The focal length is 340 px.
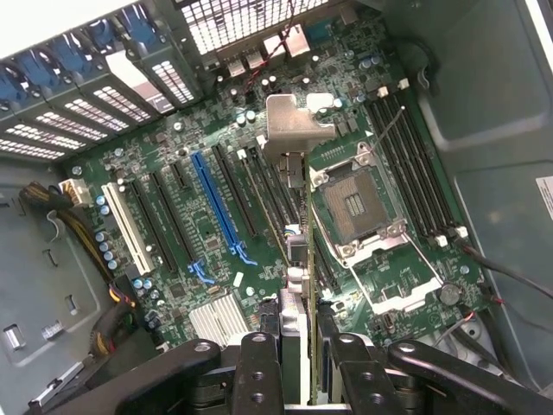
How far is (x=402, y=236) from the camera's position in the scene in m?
0.311

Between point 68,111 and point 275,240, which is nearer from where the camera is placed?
point 68,111

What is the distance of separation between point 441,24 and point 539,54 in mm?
87

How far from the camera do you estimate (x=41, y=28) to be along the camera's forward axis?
157 millimetres

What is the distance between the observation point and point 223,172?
30.7cm

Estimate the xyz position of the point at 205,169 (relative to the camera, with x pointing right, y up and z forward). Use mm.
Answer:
(-63, 38, 305)

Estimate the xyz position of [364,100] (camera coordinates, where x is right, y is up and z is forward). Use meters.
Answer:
(0.081, 0.101, 0.310)

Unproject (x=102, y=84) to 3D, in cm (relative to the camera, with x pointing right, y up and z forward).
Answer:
(-10.8, 7.9, 20.9)

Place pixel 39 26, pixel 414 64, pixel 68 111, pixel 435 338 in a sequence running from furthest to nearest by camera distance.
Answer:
pixel 435 338 > pixel 414 64 > pixel 68 111 > pixel 39 26

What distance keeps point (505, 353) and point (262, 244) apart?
0.270 metres

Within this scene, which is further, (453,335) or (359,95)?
(453,335)

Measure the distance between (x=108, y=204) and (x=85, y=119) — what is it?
0.085m

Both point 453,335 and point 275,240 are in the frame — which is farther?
point 453,335

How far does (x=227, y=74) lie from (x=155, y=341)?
25.0 cm

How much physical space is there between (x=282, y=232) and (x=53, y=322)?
18.7 cm

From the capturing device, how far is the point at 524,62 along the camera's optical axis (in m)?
0.194

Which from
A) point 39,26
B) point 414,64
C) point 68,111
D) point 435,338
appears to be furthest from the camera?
point 435,338

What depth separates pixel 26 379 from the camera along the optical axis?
192 mm

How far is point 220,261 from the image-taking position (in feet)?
1.030

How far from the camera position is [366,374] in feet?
0.280

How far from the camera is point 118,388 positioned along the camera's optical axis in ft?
0.271

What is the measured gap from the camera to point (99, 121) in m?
0.261

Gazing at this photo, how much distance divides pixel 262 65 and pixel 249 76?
0.017 m
